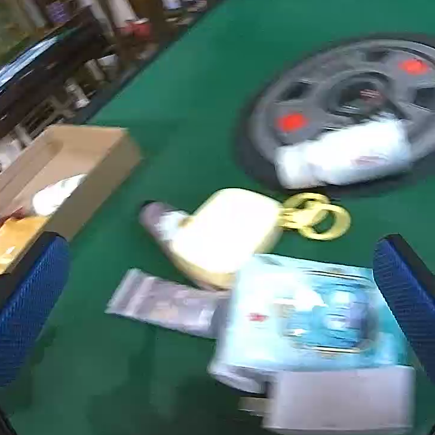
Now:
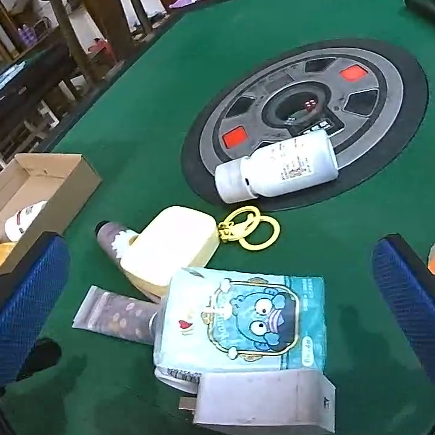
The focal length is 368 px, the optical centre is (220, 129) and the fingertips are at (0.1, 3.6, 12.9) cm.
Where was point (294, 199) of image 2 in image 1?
[363, 188]
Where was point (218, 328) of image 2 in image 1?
[294, 322]
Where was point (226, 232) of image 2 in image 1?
[287, 219]
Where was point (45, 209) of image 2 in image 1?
[83, 183]
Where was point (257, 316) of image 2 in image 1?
[337, 310]
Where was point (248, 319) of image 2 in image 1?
[328, 313]
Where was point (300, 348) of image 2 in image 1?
[381, 345]
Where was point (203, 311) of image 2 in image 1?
[280, 303]
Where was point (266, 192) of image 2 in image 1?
[335, 180]
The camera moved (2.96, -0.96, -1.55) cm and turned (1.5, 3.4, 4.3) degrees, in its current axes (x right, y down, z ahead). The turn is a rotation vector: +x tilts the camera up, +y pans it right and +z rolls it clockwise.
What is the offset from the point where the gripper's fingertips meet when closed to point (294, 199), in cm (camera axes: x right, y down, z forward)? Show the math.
Same point in image 1: (363, 188)
Lens distortion: too large to triangulate
Estimated depth ≈ 24.2 cm
Right of the camera ≈ 5.0 cm
Down from the camera ≈ 4.7 cm
Offset = (right, down, depth) − fingertips = (5.0, 4.7, 24.2) − (0.1, 3.6, 12.9) = (4.9, 1.1, 11.3) cm
Between the fingers? no
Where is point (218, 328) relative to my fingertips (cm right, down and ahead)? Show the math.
Same point in image 1: (294, 322)
Lens distortion: too large to triangulate
Estimated depth ≈ 15.0 cm
Right of the camera ≈ -0.1 cm
Down from the camera ≈ 9.1 cm
Offset = (right, down, depth) − fingertips = (-0.1, 9.1, 15.0) − (0.1, 3.6, 12.9) = (-0.2, 5.5, 2.1) cm
Between the fingers? no
